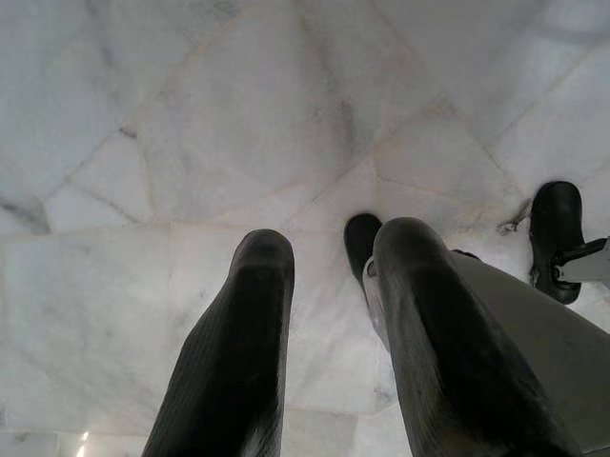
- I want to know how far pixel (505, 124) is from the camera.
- 60 cm
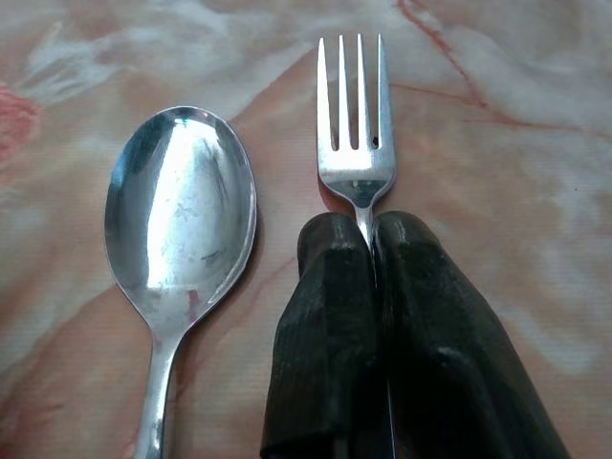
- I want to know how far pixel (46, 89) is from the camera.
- 14 cm
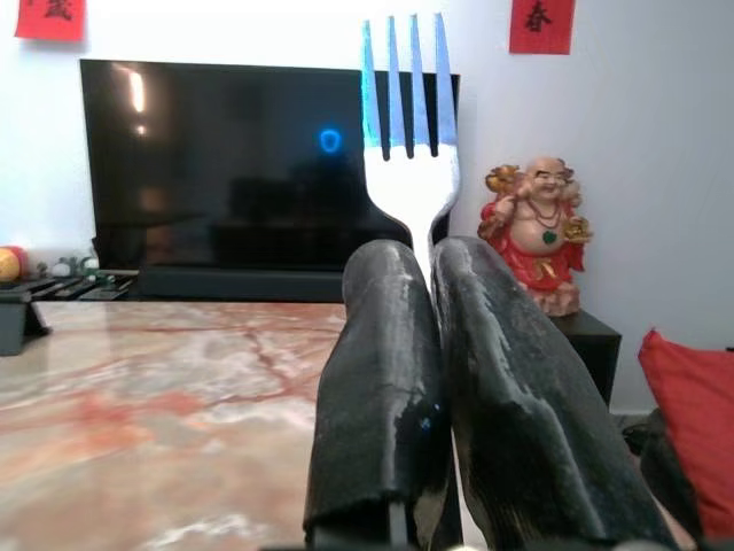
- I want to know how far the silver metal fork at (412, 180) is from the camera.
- 11 cm
